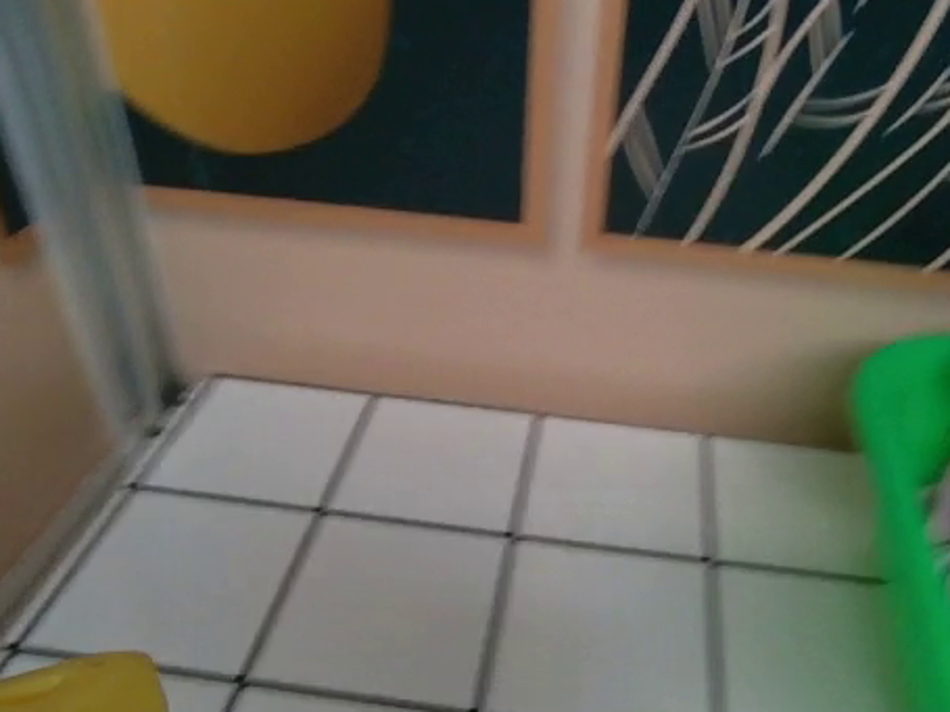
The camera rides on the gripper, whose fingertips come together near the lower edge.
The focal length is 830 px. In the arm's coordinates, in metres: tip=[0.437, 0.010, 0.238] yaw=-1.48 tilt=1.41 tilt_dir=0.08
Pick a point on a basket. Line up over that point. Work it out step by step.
Basket: at (913, 514)
Where the gripper would land: below the picture
Error right in the picture ≈ 0.142 m
Error up in the picture ≈ 0.170 m
Picture right, in the arm's axes = (cos(yaw), sin(yaw)) = (cos(-1.48), sin(-1.48)) = (0.091, -0.996)
Picture up, in the arm's axes = (-sin(yaw), cos(yaw)) = (0.996, 0.091)
Move = error right × picture right + error up × picture up = 0.142 × (0.091, -0.996) + 0.170 × (0.996, 0.091) = (0.182, -0.126) m
Goal = tip + move = (0.437, 0.010) + (0.182, -0.126) = (0.619, -0.116) m
Length of the move = √(0.182² + (-0.126)²) = 0.221 m
Already lined up (within 0.02 m)? 0.221 ≥ 0.02, so no
